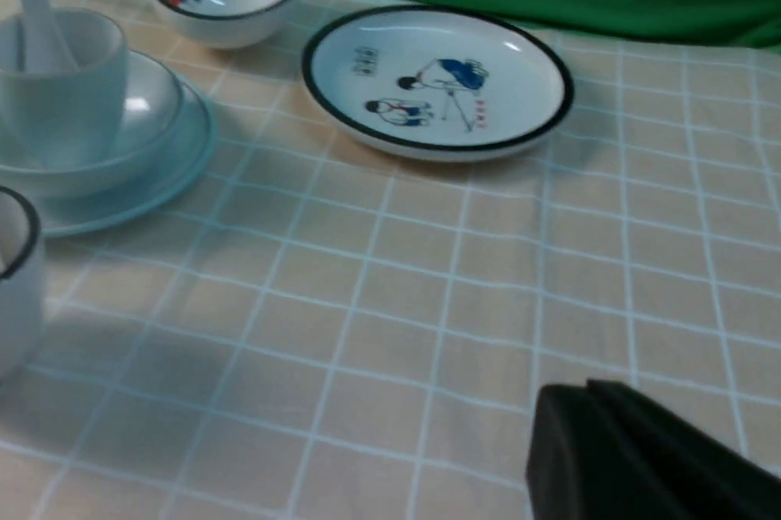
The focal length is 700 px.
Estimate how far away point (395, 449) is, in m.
0.315
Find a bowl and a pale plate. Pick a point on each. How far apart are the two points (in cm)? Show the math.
Bowl: pixel (228, 2), depth ≈ 54.1 cm
Pale plate: pixel (445, 87), depth ≈ 51.4 cm
Difference in the image plane ≈ 17.7 cm
Depth difference = 54.1 − 51.4 = 2.7 cm
Total distance = √(difference in the image plane² + depth difference²) = √(17.7² + 2.7²) = 17.9 cm
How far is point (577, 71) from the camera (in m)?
0.549
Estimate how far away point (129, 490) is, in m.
0.293
